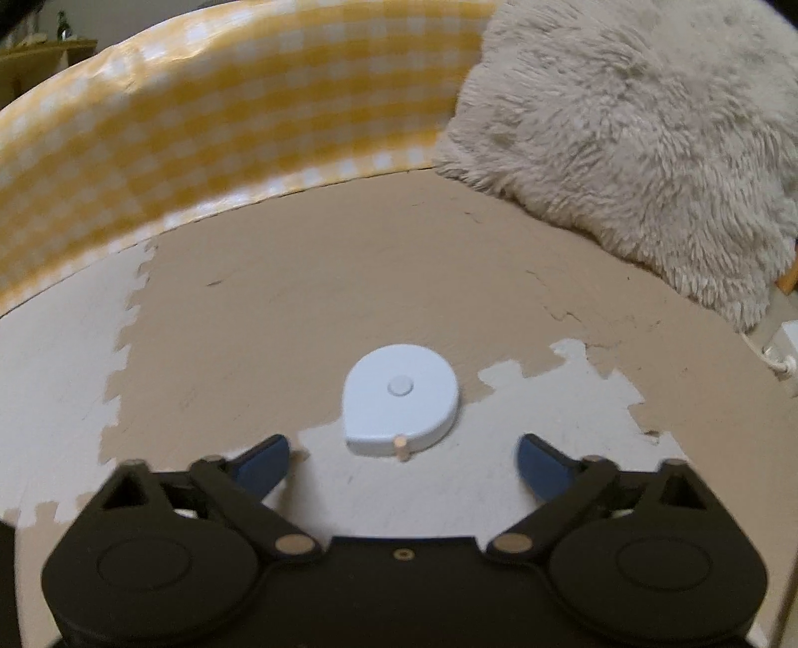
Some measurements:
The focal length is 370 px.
### Let's figure out how wide the round white plastic tape measure is. [inches]
around 2.0 inches

### From this vantage point, how far off is the round white plastic tape measure, in inches?
around 6.4 inches

